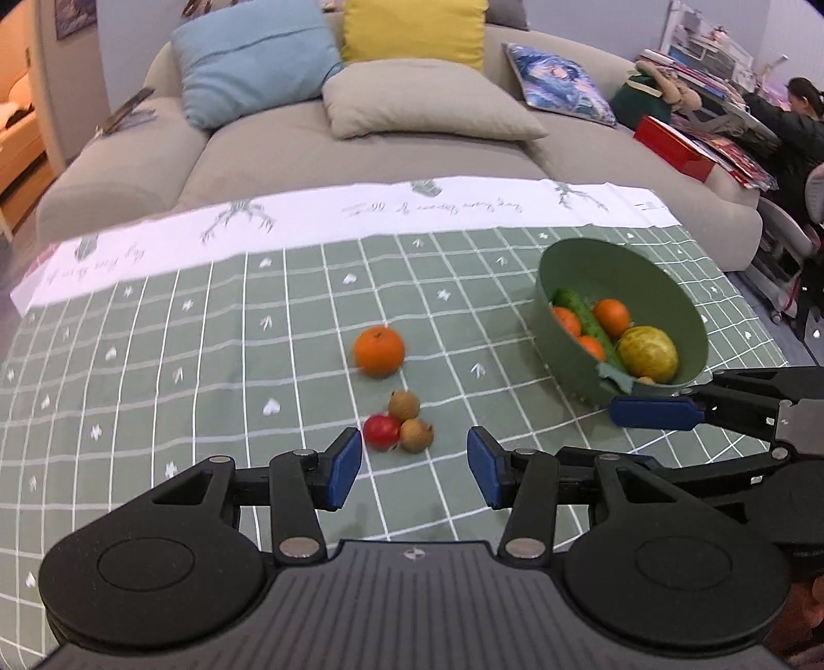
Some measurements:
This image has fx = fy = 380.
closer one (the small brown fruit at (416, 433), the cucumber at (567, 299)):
the small brown fruit
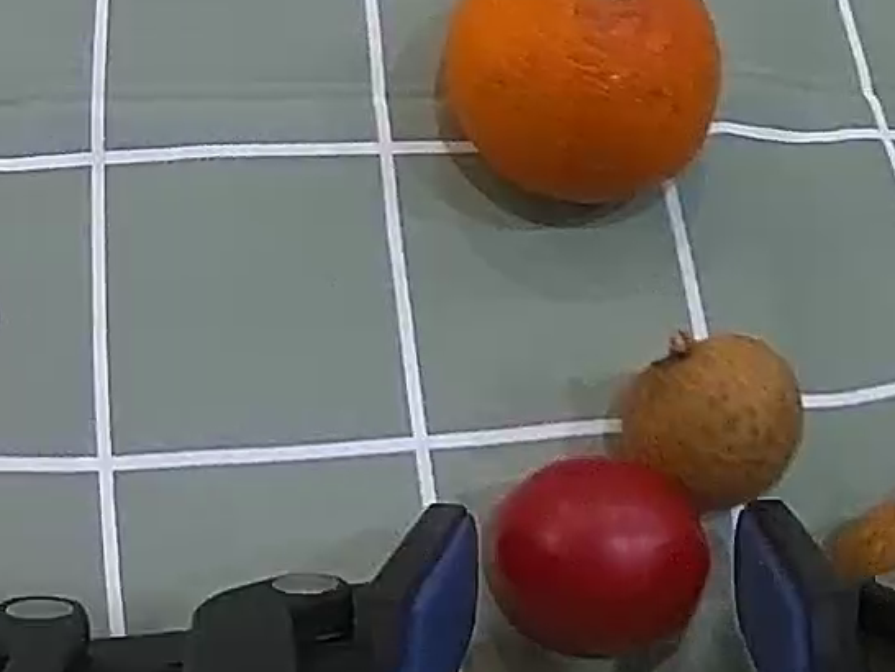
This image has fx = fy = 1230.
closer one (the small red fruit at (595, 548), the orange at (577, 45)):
the small red fruit
